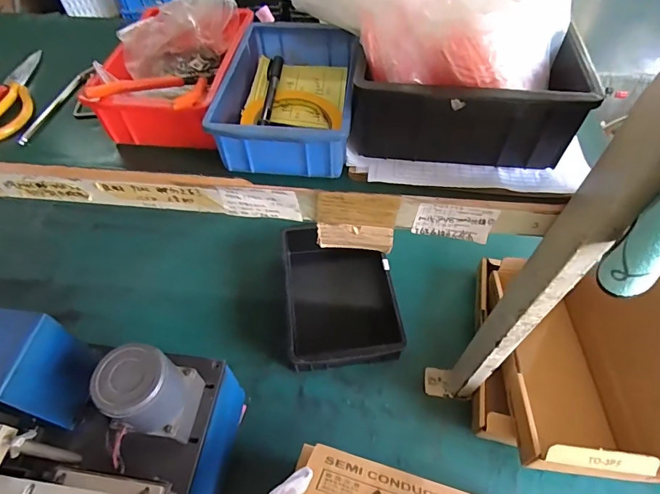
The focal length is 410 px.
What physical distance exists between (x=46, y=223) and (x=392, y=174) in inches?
36.19

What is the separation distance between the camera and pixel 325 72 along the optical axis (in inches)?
19.19

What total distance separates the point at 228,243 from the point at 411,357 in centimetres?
43.2

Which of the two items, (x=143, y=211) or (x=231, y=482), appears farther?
(x=143, y=211)

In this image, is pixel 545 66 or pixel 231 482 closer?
pixel 545 66

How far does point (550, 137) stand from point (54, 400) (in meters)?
0.604

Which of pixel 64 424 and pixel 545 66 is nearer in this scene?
pixel 545 66

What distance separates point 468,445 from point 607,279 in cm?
45.1

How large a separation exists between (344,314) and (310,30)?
0.545 m

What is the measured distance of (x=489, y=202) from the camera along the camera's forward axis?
1.301 feet

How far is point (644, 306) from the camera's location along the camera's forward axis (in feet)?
2.004

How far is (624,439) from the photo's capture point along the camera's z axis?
0.612m

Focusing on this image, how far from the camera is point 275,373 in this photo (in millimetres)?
738

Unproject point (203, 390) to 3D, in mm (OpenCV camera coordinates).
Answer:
(-167, 190, 538)

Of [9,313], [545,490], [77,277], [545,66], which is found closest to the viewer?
[545,66]

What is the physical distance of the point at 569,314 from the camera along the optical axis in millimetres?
754

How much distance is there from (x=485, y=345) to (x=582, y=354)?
0.863ft

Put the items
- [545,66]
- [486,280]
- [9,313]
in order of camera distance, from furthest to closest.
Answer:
[486,280] → [9,313] → [545,66]

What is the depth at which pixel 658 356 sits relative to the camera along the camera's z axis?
0.583 metres

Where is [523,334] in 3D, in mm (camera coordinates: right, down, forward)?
(231, 104, 488)

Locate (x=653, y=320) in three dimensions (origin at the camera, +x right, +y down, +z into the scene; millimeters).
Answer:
(473, 107, 596)

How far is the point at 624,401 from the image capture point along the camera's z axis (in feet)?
2.054

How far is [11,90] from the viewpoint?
49.3cm
